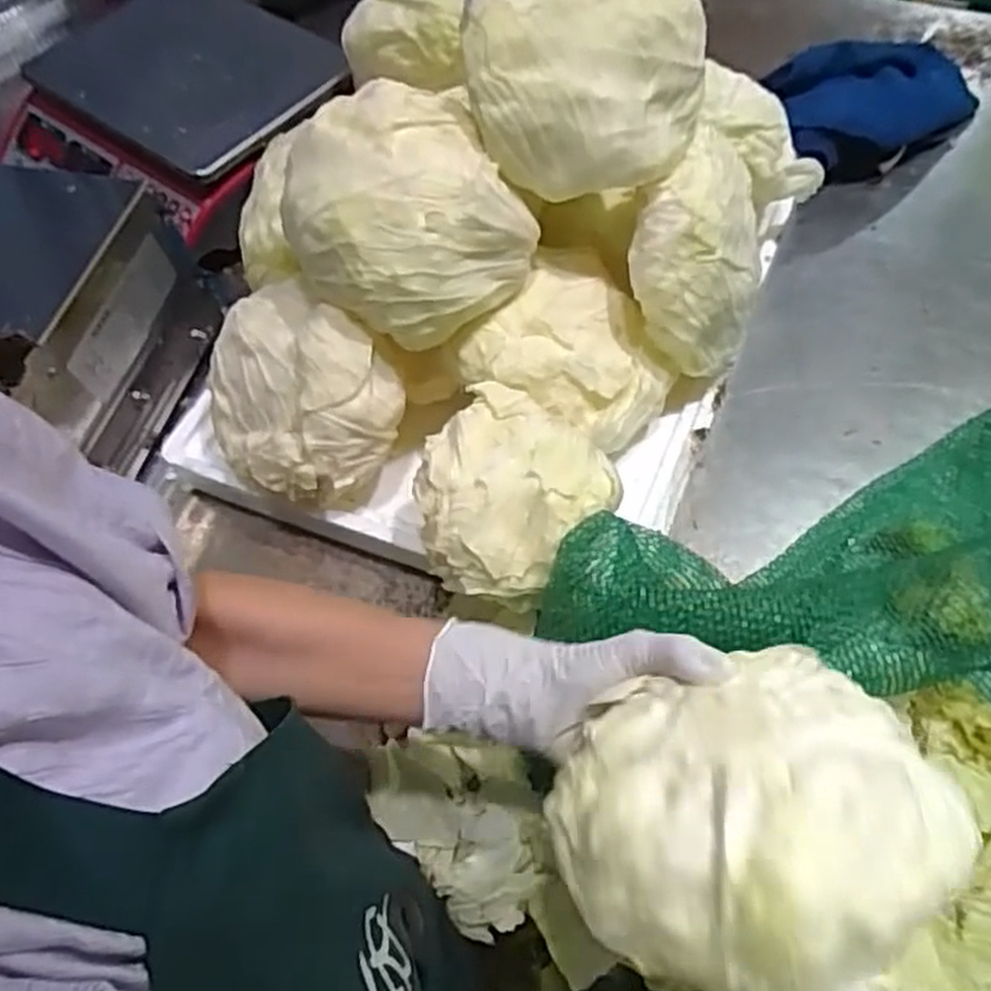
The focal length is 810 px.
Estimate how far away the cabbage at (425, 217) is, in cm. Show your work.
Opposite edges: (321, 108), (473, 325)
Actual size ≈ 18.1 cm
Apparent size = √((473 - 321)² + (325 - 108)²) = 265 px
Distance = focal length · actual size / apparent size = 810 · 18.1 / 265 = 55.3 cm
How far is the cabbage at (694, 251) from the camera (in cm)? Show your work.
Opposite edges: (729, 140), (661, 361)
Actual size ≈ 17.5 cm
Apparent size = √((729 - 661)² + (361 - 140)²) = 231 px
Distance = focal length · actual size / apparent size = 810 · 17.5 / 231 = 61.4 cm
